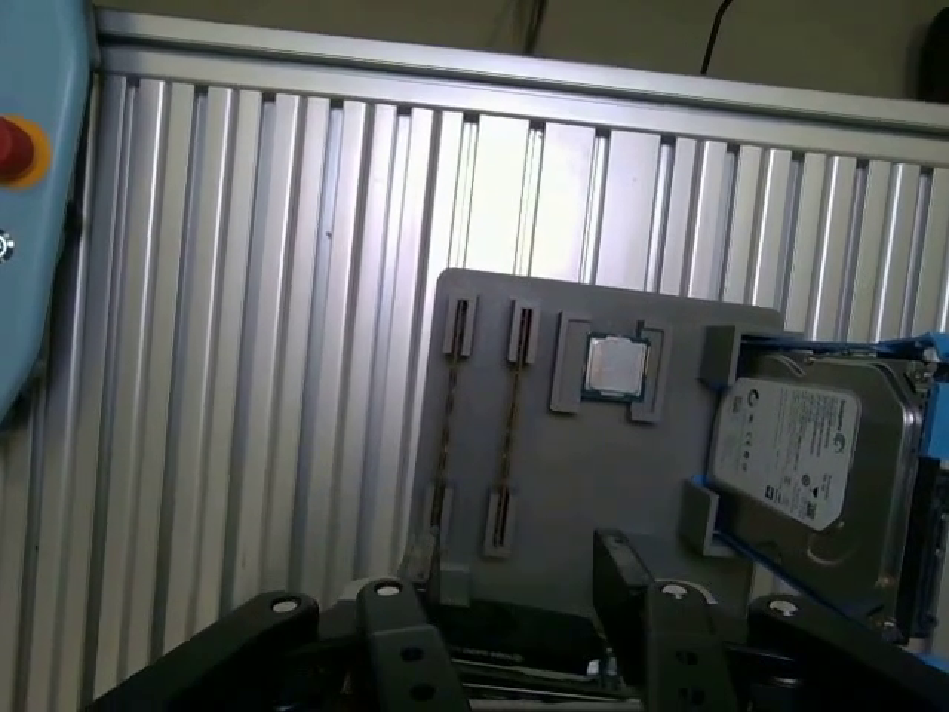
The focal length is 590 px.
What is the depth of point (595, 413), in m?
0.344
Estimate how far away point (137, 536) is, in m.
0.351
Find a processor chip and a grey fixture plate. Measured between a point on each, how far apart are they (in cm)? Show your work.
Processor chip: pixel (616, 367), depth: about 33.2 cm
Grey fixture plate: pixel (593, 491), depth: about 34.7 cm
Offset across the image: about 7.4 cm
Depth offset = 34.7 - 33.2 = 1.5 cm
Straight-line distance = sqrt(offset across the image^2 + depth offset^2) = sqrt(7.4^2 + 1.5^2) = 7.6 cm
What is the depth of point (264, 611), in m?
0.095
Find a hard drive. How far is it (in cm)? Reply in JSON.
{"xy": [808, 462], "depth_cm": 25.2}
